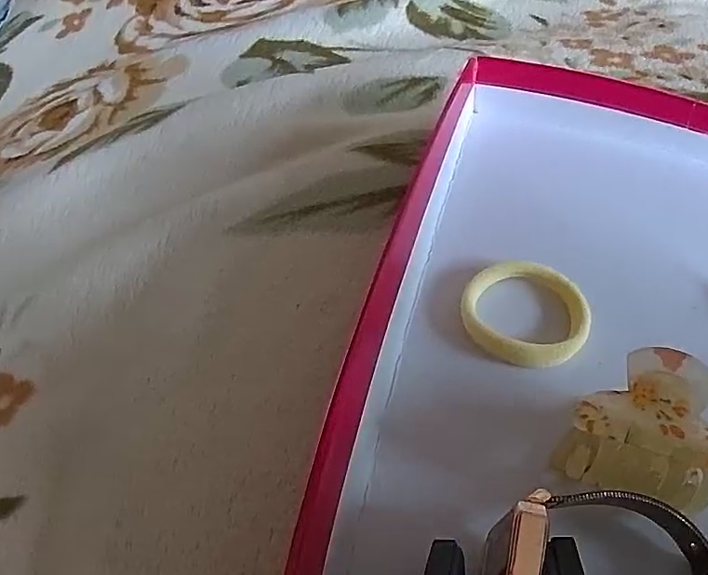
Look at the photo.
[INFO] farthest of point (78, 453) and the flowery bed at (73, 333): flowery bed at (73, 333)
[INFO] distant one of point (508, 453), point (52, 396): point (52, 396)
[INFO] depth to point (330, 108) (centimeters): 28.5
